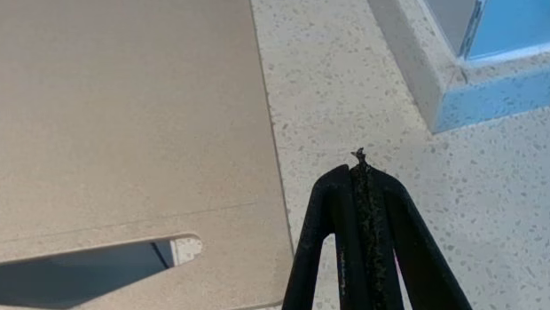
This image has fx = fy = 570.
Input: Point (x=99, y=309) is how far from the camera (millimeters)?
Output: 295 mm or so.
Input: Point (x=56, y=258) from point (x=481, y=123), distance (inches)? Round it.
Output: They're about 10 in apart.
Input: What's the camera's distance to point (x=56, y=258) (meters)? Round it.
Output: The depth is 0.32 m.
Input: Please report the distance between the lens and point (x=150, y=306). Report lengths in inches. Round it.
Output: About 12 in from the camera.
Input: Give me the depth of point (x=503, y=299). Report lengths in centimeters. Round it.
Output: I'd estimate 29 cm.
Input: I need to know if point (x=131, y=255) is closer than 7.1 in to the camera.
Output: no
